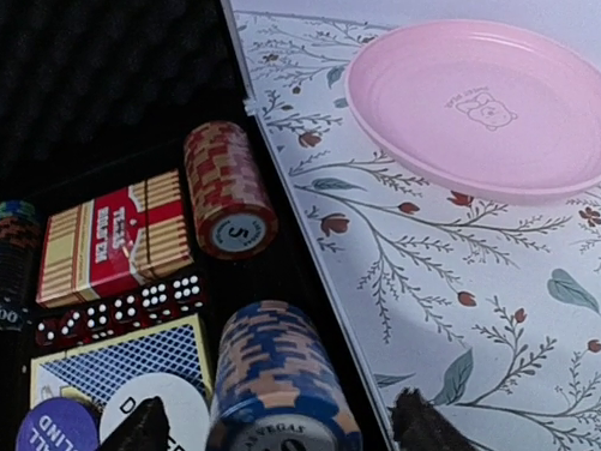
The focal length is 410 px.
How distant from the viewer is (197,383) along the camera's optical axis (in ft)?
0.485

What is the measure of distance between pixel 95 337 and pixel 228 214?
0.288 feet

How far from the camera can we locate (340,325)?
14.9 cm

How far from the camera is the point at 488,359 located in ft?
0.527

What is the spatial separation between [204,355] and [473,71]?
274mm

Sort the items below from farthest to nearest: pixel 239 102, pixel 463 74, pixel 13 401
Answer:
1. pixel 463 74
2. pixel 239 102
3. pixel 13 401

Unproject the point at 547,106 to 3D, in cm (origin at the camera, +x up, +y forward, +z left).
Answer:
(8.3, 24.8, -17.8)

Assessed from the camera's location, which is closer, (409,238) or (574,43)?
(409,238)

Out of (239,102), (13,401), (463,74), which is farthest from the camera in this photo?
(463,74)

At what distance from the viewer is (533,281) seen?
0.179m

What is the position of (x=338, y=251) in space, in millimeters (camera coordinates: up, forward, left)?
(-13, 209, -20)

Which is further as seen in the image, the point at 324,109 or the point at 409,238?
the point at 324,109

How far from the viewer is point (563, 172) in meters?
0.211

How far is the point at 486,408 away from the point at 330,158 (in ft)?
0.550

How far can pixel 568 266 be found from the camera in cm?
18.0

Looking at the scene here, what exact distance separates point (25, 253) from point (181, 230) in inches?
3.88

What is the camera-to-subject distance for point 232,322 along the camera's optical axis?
14.6cm

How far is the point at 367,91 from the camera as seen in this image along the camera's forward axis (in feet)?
0.879

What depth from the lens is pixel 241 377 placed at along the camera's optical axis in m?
0.102

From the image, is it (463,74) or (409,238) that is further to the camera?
(463,74)

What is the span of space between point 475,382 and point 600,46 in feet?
1.042

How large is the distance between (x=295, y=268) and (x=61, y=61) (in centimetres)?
16.8

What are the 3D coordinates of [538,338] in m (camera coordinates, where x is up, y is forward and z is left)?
(-0.052, 0.161, -0.109)
